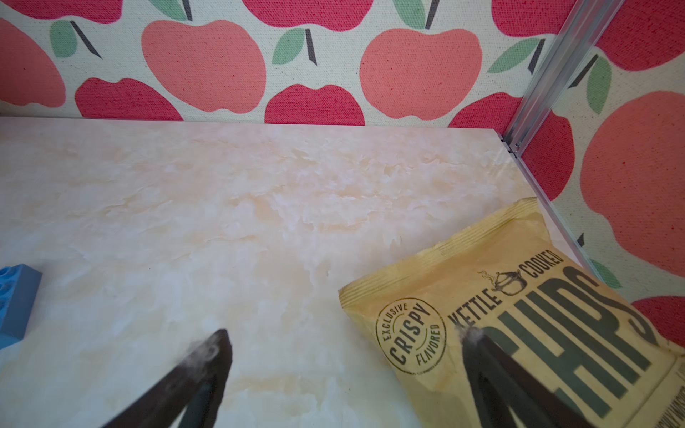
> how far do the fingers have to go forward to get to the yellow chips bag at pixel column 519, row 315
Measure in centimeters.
About 5.5 cm
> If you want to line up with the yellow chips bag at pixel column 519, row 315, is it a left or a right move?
Right
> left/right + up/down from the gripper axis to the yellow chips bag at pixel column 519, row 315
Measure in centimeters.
Right: 12.0 cm, down: 4.4 cm
